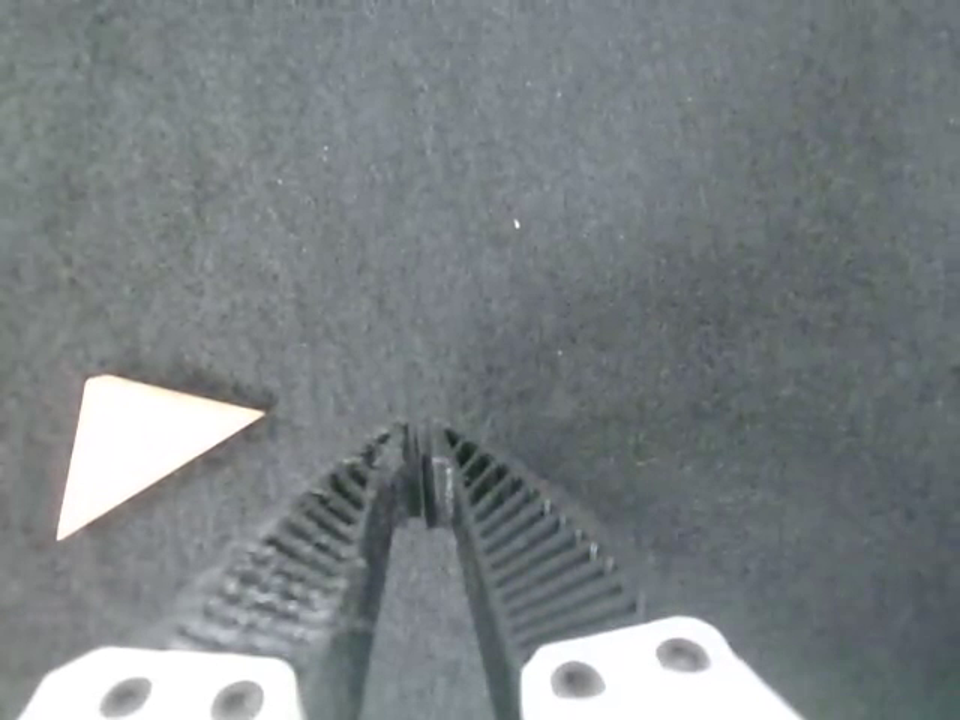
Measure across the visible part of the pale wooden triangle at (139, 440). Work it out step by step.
Actual span ≈ 2.4 cm
Edges: (99, 375), (162, 478)
Span in the image = √((162 − 99)² + (478 − 375)²) = 121 px
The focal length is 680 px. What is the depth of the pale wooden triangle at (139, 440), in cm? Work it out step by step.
Depth = focal length × actual span ÷ span in the image = 680 × 2.4 ÷ 121 = 13.5 cm
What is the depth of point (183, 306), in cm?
14.6
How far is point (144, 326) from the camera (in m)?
0.146
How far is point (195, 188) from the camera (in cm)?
14.5
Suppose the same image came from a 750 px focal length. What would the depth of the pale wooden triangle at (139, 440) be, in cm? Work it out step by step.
Depth = focal length × actual span ÷ span in the image = 750 × 2.4 ÷ 121 = 14.9 cm
